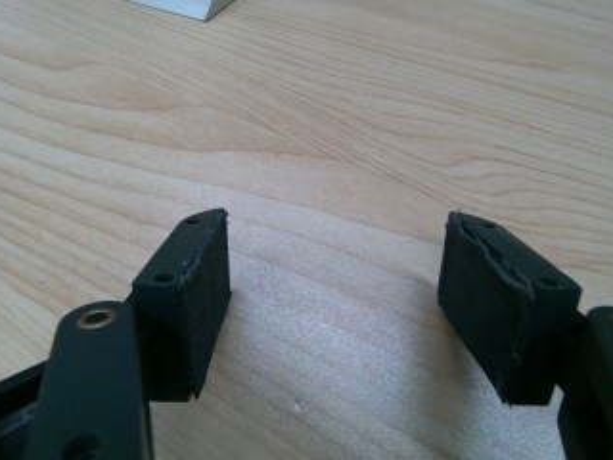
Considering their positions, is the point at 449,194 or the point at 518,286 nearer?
the point at 518,286

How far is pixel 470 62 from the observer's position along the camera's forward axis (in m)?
0.17

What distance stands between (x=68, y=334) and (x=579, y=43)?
8.77 inches

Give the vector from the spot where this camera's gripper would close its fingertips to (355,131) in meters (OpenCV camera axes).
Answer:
(0.010, -0.041, 0.034)

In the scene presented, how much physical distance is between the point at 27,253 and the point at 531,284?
0.401ft

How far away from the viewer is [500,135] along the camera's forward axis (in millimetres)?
147

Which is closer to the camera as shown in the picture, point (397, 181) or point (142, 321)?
point (142, 321)

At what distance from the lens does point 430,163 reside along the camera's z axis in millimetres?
138

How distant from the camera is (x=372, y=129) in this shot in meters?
0.15

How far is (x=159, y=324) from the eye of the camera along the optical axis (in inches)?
2.63

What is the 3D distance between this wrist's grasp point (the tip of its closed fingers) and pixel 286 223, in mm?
18

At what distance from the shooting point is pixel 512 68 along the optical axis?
0.563 feet

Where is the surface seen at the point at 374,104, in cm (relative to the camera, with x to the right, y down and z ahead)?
(2.5, -4.7, 15.5)

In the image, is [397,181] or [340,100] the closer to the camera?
[397,181]

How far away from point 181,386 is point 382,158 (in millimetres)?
97

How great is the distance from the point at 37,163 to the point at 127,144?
0.094ft

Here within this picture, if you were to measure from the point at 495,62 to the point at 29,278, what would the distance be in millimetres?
185

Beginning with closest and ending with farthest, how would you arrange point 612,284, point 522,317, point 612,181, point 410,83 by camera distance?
point 522,317
point 612,284
point 612,181
point 410,83

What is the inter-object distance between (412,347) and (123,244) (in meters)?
0.08

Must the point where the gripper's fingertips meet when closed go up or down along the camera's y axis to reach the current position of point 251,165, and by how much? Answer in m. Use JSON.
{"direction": "up", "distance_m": 0.027}

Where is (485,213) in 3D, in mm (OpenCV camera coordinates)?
(54, -5, 126)

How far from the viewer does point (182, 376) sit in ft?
0.23

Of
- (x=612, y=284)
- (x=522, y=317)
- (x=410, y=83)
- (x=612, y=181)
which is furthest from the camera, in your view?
(x=410, y=83)

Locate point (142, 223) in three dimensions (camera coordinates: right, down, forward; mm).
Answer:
(-48, -2, 121)

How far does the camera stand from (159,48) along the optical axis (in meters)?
0.17

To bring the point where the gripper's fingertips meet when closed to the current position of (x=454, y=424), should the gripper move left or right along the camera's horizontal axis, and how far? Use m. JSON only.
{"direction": "right", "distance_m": 0.025}

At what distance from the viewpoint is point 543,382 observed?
0.07 m
